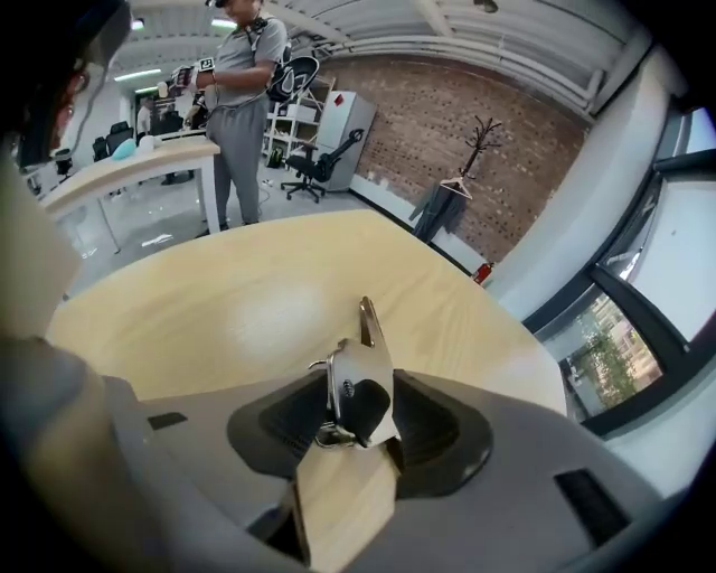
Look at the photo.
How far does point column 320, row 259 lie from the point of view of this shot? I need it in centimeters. approximately 21.3 centimeters
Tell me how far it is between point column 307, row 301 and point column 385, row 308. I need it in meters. approximately 0.086 meters
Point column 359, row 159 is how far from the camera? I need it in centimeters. approximately 252.0 centimeters
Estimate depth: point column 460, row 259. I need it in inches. approximately 84.7 inches
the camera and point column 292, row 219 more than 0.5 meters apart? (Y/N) N
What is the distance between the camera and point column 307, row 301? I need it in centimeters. approximately 16.1 centimeters
